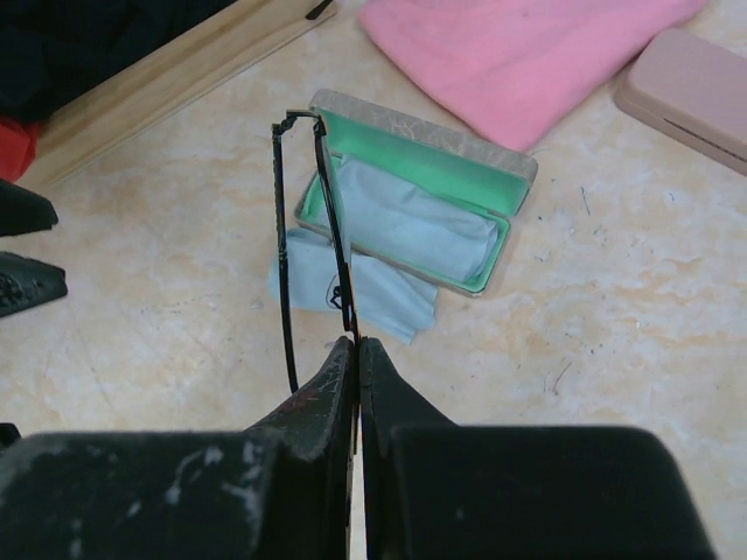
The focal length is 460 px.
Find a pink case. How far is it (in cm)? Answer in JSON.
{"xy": [685, 86], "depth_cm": 34.8}
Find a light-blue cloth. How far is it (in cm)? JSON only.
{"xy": [398, 221], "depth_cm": 36.5}
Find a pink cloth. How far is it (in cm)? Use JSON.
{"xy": [509, 64], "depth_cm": 37.2}
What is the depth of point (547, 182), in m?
0.37
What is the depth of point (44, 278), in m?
0.16
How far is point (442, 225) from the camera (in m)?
0.35
